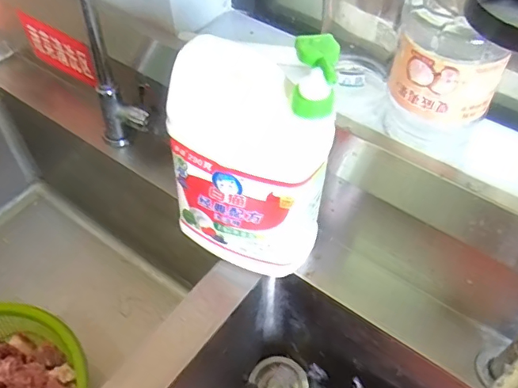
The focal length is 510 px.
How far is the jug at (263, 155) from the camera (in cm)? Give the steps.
Edges: (249, 47), (250, 271)
Physical span ≈ 20.5 cm
Span in pixels = sqrt((250 - 249)^2 + (271 - 47)^2) = 224 px
Distance from the camera = focal length * physical span / span in pixels = 510 * 20.5 / 224 = 46.7 cm
